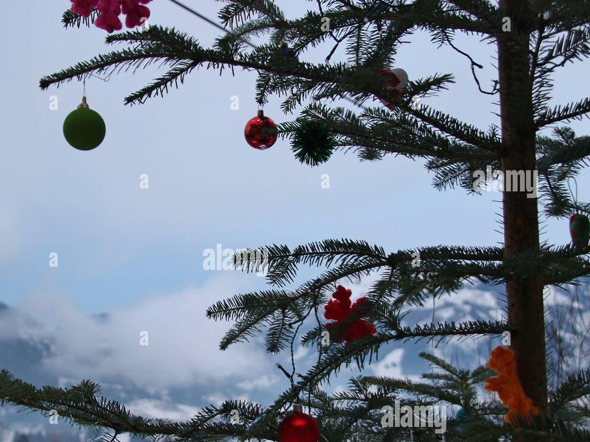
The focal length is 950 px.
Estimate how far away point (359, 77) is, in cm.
128.6
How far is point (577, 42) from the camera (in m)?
1.446
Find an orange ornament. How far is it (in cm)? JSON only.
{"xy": [509, 384], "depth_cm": 131.4}
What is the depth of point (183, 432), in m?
1.411
